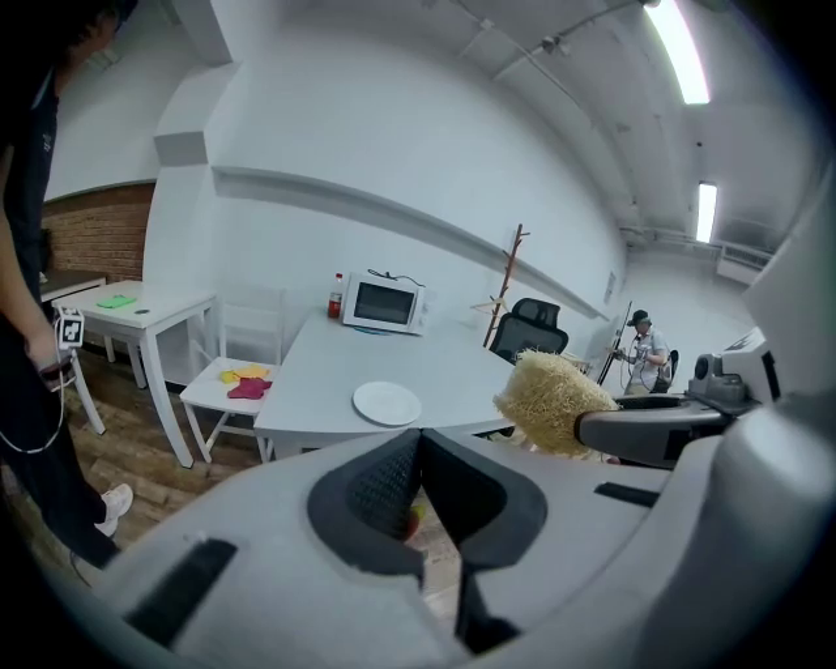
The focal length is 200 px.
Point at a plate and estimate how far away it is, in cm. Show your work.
Location: (388, 404)
Edge pixels: (353, 393), (420, 415)
Apparent size = √((420 − 353)² + (415 − 393)²) = 71 px
Actual size ≈ 15.7 cm
Depth = focal length × actual size ÷ apparent size = 200 × 15.7 ÷ 71 = 44.2 cm
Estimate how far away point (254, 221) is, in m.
0.893
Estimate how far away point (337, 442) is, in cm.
31.5
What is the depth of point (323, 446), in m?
0.309
